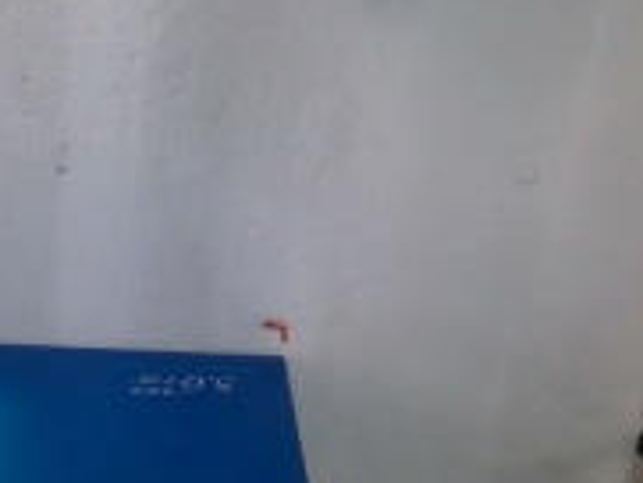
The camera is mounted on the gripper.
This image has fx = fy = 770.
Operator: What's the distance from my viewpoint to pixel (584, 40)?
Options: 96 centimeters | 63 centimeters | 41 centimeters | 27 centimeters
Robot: 27 centimeters
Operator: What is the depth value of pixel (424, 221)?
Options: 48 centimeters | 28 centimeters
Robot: 28 centimeters
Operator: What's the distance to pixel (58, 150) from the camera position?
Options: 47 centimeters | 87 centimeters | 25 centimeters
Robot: 25 centimeters
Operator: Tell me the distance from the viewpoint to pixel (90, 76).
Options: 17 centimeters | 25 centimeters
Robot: 25 centimeters
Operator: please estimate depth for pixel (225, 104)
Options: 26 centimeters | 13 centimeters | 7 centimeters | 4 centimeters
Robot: 26 centimeters
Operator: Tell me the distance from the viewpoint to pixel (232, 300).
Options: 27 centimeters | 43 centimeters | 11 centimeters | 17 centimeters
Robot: 27 centimeters
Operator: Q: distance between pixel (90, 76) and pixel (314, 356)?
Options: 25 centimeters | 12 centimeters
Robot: 12 centimeters
